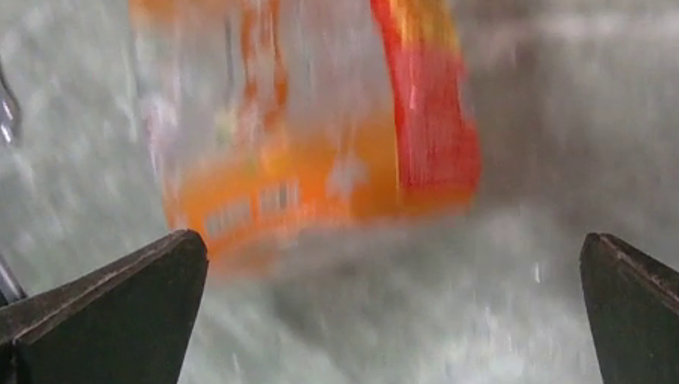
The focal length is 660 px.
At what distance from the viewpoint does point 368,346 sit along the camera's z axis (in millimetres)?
263

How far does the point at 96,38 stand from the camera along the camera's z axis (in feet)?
1.157

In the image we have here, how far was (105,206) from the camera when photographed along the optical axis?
348mm

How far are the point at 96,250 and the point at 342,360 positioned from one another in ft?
0.504

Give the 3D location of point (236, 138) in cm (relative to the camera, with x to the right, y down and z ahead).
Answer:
(-3.4, -1.8, 22.4)

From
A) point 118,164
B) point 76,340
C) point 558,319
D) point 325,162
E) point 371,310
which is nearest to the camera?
point 76,340

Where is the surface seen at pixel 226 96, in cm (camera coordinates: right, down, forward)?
(-4.0, -3.4, 24.0)

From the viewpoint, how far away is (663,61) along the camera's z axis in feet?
0.663

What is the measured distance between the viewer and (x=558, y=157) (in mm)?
221

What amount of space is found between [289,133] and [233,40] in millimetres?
58

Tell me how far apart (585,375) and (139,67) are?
7.91 inches

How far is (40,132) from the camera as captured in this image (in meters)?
0.377

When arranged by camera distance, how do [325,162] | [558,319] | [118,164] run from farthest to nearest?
[118,164] → [558,319] → [325,162]

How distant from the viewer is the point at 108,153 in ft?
1.138

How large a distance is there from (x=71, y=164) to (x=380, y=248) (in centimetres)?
19.0

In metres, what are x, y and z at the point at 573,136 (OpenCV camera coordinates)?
(0.081, -0.019, 0.218)

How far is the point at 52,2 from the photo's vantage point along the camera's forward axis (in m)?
0.372

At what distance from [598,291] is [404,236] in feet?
0.415

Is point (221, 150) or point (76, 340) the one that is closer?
point (76, 340)

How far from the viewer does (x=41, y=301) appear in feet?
0.354

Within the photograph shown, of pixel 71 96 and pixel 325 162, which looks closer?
pixel 325 162

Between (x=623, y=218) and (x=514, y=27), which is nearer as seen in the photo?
(x=623, y=218)

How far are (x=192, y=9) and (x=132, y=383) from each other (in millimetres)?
174
